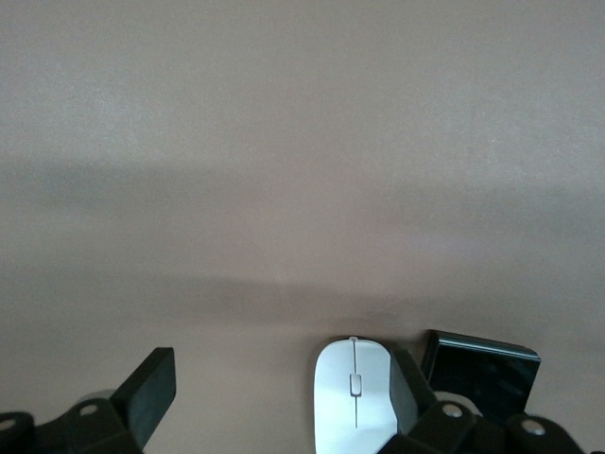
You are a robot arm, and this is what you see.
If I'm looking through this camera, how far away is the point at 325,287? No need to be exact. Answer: About 255 mm
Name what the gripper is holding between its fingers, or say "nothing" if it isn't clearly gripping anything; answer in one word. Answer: Nothing
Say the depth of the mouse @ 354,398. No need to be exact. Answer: About 244 mm
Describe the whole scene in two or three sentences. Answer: A plain, greyish-beige surface fills most of the view, with soft shadows across it. Near the bottom, a white computer mouse with a scroll wheel lies beside a glossy black rectangular object. Black gripper fingers with metal screws reach in from the bottom left and bottom right, the right one partly covering the objects.
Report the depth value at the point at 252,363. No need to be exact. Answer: About 268 mm
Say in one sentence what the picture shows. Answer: The picture shows a white computer mouse and a glossy black rectangular object on a plain greyish surface, with the black fingers of a gripper at the bottom edge.
